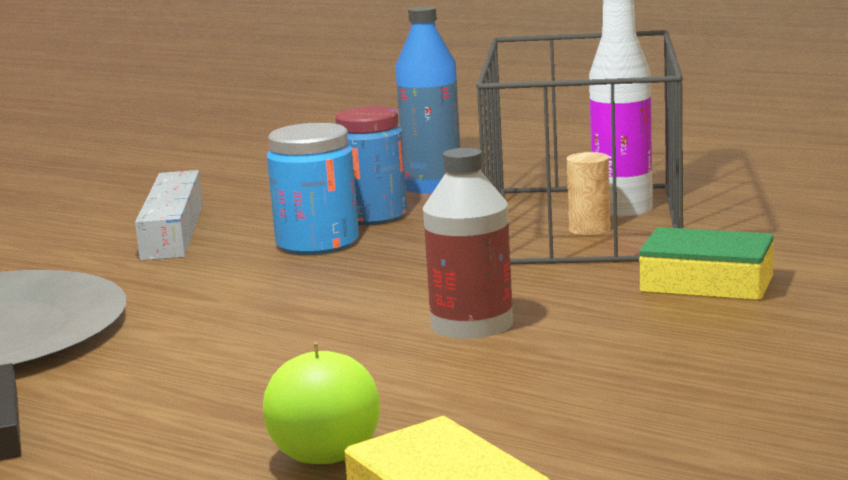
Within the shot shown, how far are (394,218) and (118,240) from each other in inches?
11.07

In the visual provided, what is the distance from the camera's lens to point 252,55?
8.017 feet

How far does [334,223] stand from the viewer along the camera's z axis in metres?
1.343

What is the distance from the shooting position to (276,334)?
115.7 centimetres

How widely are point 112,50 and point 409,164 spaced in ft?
4.003

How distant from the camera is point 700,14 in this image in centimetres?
256.3

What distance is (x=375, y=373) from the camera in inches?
41.96

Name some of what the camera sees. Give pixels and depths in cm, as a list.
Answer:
- cylinder (588, 193): 134.5 cm

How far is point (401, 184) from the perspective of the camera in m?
1.435

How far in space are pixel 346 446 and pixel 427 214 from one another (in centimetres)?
26.4

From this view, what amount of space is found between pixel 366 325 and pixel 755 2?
5.624ft

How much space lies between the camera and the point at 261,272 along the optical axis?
1312 mm

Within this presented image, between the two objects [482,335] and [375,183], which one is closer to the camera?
[482,335]

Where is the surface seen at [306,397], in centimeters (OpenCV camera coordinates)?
(-7.4, 9.9, 89.0)

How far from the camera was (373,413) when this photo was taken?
2.987 feet

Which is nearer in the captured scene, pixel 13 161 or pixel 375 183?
pixel 375 183

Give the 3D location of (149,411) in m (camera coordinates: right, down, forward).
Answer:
(-0.199, 0.124, 1.025)

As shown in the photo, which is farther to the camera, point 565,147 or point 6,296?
point 565,147
